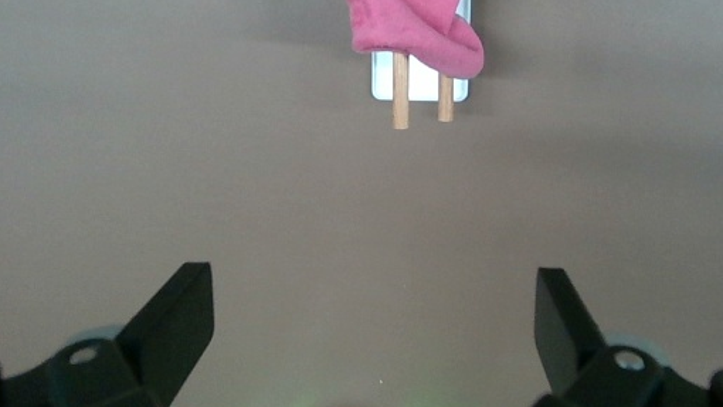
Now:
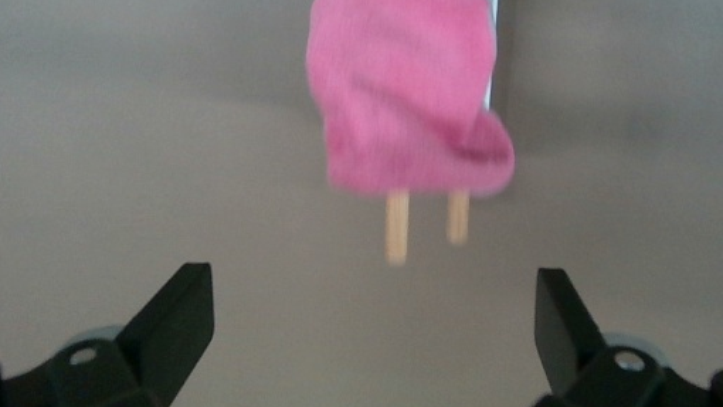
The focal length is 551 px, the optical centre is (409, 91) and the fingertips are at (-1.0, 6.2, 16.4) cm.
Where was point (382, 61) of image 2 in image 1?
out of view
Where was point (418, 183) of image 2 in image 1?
[413, 44]
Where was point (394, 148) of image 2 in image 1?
[396, 20]
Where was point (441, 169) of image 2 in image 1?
[429, 40]
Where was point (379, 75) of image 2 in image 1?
out of view
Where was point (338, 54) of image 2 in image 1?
out of view
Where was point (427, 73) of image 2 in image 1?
out of view
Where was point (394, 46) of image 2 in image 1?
out of view
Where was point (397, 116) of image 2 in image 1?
[398, 2]
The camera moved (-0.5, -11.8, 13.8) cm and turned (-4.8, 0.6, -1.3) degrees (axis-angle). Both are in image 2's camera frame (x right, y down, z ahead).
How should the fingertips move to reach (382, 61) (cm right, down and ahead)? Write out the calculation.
In image 1: out of view, so can't triangulate
Estimated depth ≈ 28.7 cm
Right of the camera = (x - centre x) * depth / focal length = (382 - 409) * 28.7 / 551 = -1.4 cm
Down from the camera = (y - centre y) * depth / focal length = (61 - 91) * 28.7 / 551 = -1.6 cm
Offset = (right, down, depth) - fingertips = (-1.4, -1.6, 28.7) - (-1.0, 6.2, 16.4) = (-0.4, -7.8, 12.3) cm
If I closed now, would that point be between the fingertips? no
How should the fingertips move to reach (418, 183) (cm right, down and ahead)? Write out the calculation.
In image 1: (413, 44)
Lens distortion: small
Without the rotation = (413, 44) rotated by (4.8, -0.6, 1.3) degrees = (409, -3)
Parallax in y = -3 - 183 = -186 px
Pixels from centre = -3 - 91 = -94 px
Depth = (focal length * move down - pixels from centre * move ahead) / parallax = (551 * (-11.8) - (-94) * 13.8) / (-186) = (-6501.8 - (-1297.2)) / (-186) = -5204.6 / (-186) = 28.0 cm
Right of the camera = (x - centre x) * depth / focal length = (418 - 409) * 28.0 / 551 = 0.5 cm
Down from the camera = (y - centre y) * depth / focal length = (183 - 91) * 28.0 / 551 = 4.7 cm
Offset = (right, down, depth) - fingertips = (0.5, 4.7, 28.0) - (-1.0, 6.2, 16.4) = (1.5, -1.5, 11.6) cm
If I closed now, would that point be between the fingertips? no
